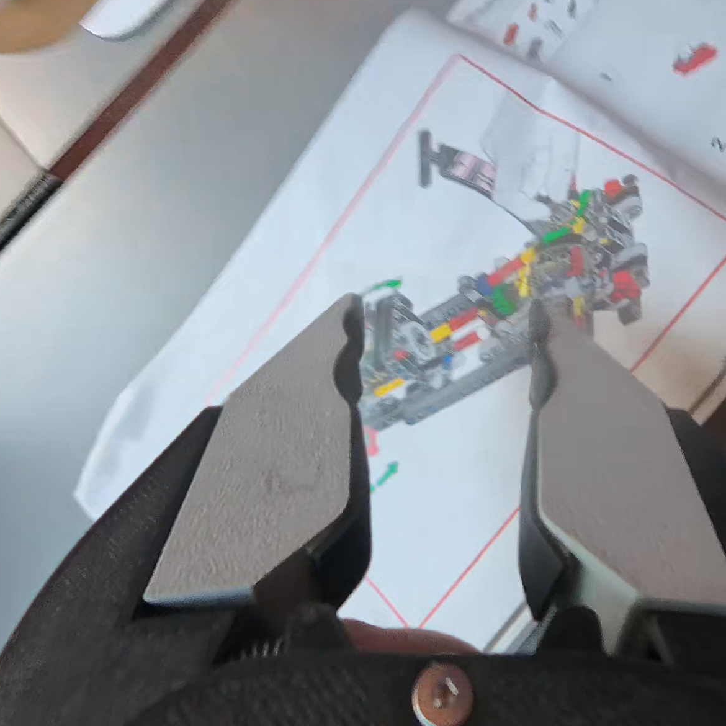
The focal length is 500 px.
Pixel (x=694, y=723) further away than pixel (x=86, y=373)?
A: No
B: Yes
-> A: No
Of pixel (x=481, y=684) and pixel (x=296, y=530), which is a longer way from the camera?
A: pixel (x=296, y=530)
B: pixel (x=481, y=684)
-> A: pixel (x=296, y=530)
Which is farther away in this picture, pixel (x=97, y=567) or pixel (x=384, y=385)?
A: pixel (x=384, y=385)
B: pixel (x=97, y=567)
-> A: pixel (x=384, y=385)
How far do you reckon pixel (x=694, y=723) is from pixel (x=296, y=530)?
A: 5.1 centimeters
B: 8.6 centimeters
C: 3.0 centimeters
D: 1.8 centimeters
-> A: 5.1 centimeters
the depth at pixel (x=627, y=114)?
A: 11.9 centimeters
B: 18.5 centimeters
-> B: 18.5 centimeters
